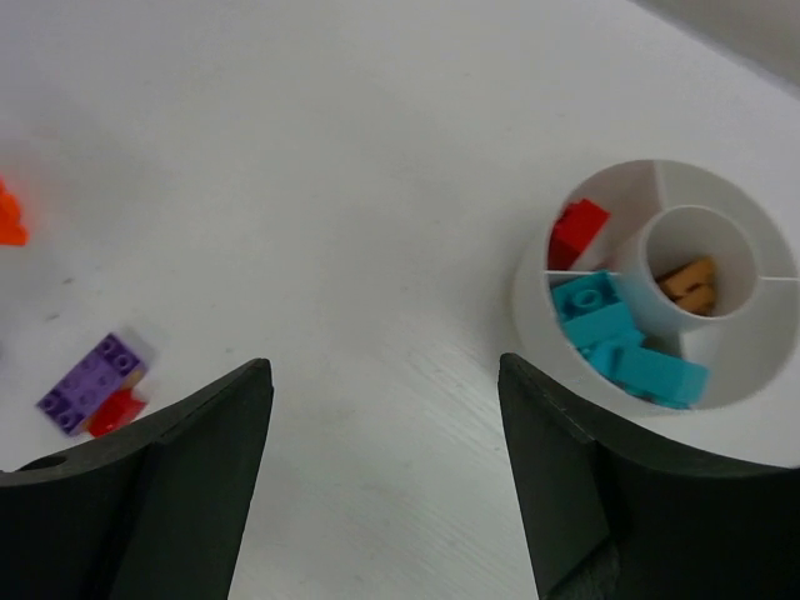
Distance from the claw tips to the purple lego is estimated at 25.2 cm.
